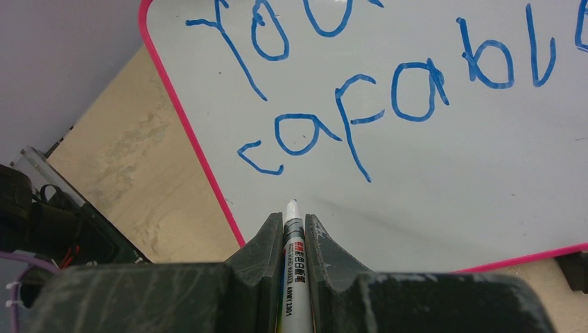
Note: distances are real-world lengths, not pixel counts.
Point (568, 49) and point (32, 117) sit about 796 mm from each other.
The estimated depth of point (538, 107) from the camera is 192 mm.
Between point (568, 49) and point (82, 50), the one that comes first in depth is point (568, 49).
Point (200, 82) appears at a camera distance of 217 mm.
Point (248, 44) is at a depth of 206 mm.
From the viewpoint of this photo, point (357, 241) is 238 mm away.
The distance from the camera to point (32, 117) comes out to 582 mm.
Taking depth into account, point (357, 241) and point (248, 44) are 167 mm apart.
